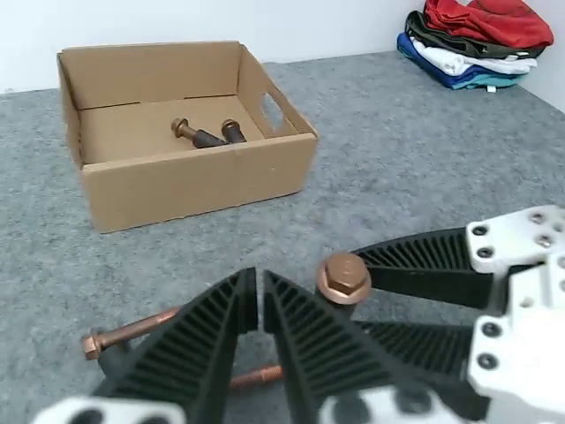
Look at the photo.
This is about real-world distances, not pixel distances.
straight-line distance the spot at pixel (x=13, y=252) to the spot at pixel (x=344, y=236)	264 mm
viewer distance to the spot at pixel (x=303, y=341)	94 mm
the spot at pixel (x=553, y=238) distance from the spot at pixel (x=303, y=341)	102 mm
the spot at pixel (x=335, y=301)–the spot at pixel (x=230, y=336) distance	52 mm
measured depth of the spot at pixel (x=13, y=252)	295 mm
